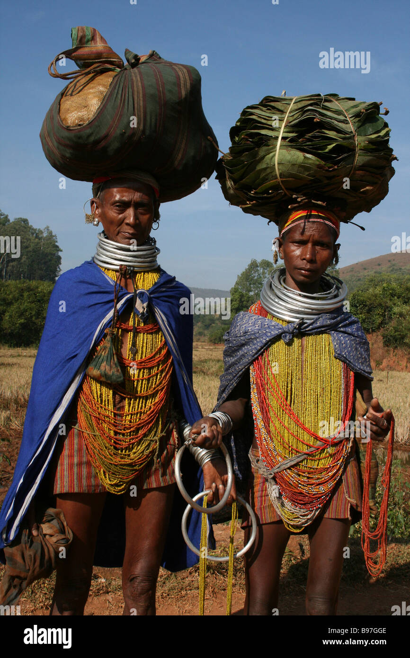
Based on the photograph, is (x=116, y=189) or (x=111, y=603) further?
(x=111, y=603)

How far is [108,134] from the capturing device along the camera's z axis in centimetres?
267

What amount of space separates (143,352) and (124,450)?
0.51 m

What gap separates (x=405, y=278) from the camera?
55.0m

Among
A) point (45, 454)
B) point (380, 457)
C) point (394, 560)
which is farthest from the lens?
point (380, 457)

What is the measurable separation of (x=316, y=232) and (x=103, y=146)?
1.17 m

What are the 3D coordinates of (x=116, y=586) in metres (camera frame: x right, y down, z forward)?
(-0.69, 2.01, 4.18)

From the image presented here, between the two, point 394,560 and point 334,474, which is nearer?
point 334,474

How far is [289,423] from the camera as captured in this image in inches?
110

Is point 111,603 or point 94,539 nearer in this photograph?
point 94,539

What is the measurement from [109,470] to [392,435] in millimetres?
1459

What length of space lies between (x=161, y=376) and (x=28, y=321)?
30890 mm

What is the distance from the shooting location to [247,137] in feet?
9.25

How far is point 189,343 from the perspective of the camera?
10.3ft

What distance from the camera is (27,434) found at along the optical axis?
2.73 meters

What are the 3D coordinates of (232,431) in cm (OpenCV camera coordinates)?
(15, 57, 298)

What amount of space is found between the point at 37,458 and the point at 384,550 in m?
1.91

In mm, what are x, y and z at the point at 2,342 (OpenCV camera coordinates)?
(-11912, 820, 31484)

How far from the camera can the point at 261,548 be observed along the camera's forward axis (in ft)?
9.01

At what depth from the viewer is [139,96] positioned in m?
2.70

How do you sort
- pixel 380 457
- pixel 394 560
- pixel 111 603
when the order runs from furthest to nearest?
pixel 380 457, pixel 394 560, pixel 111 603

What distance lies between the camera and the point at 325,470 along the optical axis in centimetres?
276

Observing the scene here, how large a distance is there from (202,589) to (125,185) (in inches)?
82.5
